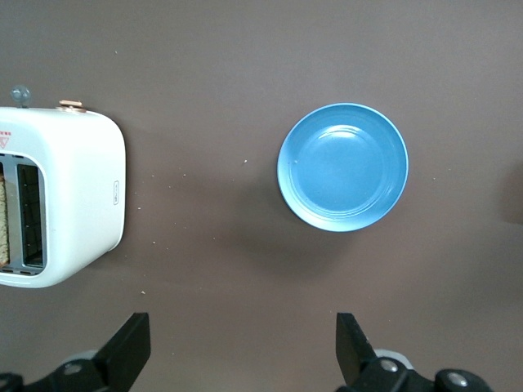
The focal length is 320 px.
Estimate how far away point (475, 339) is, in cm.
56.6
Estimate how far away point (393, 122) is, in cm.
48.9
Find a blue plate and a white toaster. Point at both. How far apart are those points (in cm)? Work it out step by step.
Blue plate: at (343, 168), depth ≈ 50.2 cm
White toaster: at (65, 209), depth ≈ 37.9 cm
Difference across the image ≈ 37.0 cm
Depth difference = 50.2 - 37.9 = 12.3 cm
Straight-line distance = √(difference across the image² + depth difference²) = √(37.0² + 12.3²) = 39.0 cm
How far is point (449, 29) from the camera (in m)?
0.457
